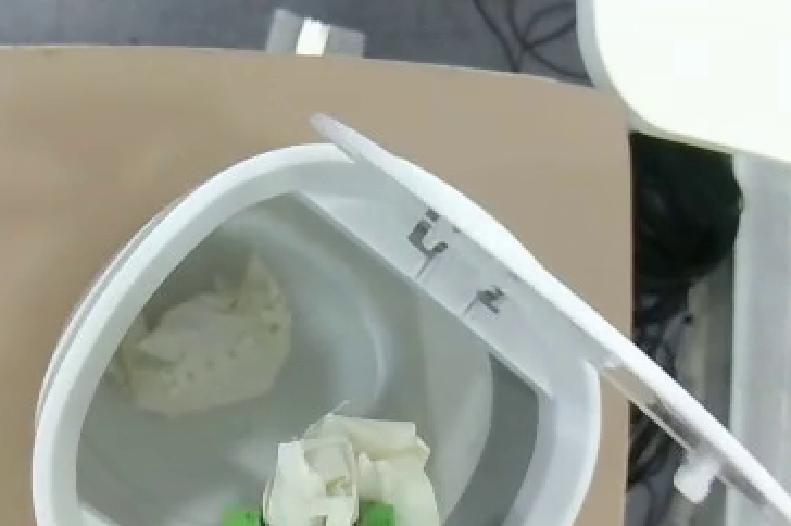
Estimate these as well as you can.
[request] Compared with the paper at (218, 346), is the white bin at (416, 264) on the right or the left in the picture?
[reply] Right
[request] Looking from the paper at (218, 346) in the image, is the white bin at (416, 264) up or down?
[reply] Up
